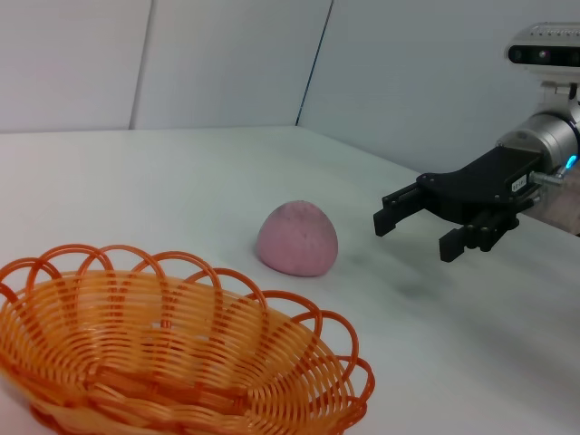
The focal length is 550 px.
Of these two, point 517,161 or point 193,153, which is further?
point 193,153

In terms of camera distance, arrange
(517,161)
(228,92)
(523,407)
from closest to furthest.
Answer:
1. (523,407)
2. (517,161)
3. (228,92)

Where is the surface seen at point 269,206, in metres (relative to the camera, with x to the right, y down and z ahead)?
(-0.015, -0.014, 0.557)

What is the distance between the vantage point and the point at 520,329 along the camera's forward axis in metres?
0.449

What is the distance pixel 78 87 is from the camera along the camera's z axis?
1.929 feet

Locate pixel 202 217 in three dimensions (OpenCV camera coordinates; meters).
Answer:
(-0.071, -0.002, 0.481)

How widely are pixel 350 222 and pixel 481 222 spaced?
0.635 ft

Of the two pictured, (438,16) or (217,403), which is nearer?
(217,403)

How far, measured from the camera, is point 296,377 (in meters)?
0.275

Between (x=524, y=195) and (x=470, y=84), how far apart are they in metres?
0.487

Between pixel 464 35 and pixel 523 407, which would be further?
pixel 464 35

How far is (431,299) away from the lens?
1.493ft

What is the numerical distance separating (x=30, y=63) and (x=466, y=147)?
2.087 ft

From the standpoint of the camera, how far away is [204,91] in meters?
0.754

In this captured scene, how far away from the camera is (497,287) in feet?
1.705

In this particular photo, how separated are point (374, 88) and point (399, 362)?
2.152 feet

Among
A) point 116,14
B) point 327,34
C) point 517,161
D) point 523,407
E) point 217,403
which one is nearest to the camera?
point 217,403

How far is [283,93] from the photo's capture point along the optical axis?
91.6 cm

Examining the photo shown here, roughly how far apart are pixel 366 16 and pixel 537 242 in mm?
451

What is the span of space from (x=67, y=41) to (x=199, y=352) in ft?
1.322

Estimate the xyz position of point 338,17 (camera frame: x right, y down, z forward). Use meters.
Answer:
(0.091, -0.337, 0.925)

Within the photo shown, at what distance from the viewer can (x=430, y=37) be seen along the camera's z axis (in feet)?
2.847

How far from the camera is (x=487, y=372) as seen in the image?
1.217ft
